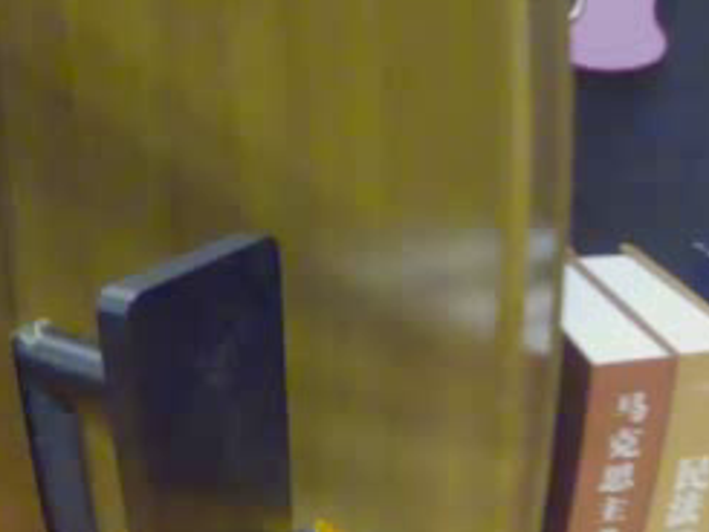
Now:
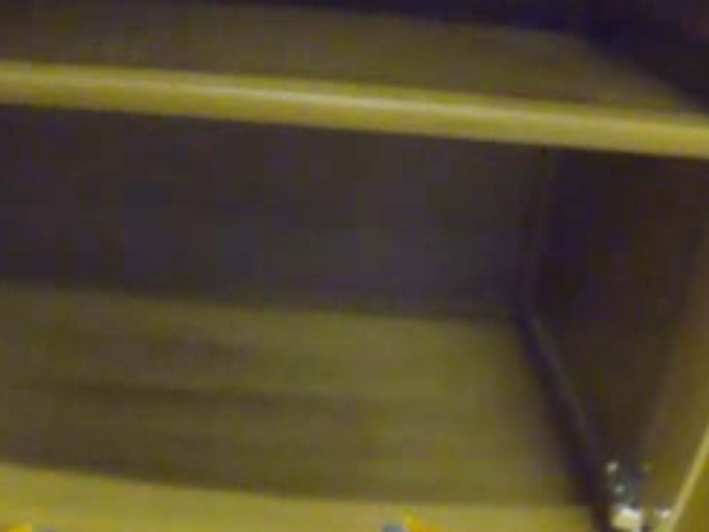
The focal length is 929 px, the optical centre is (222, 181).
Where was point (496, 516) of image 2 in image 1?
out of view
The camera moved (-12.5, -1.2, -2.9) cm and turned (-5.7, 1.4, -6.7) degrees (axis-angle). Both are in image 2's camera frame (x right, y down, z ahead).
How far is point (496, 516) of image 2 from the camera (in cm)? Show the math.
In image 1: out of view, so can't triangulate
Depth by eye ≈ 50.2 cm
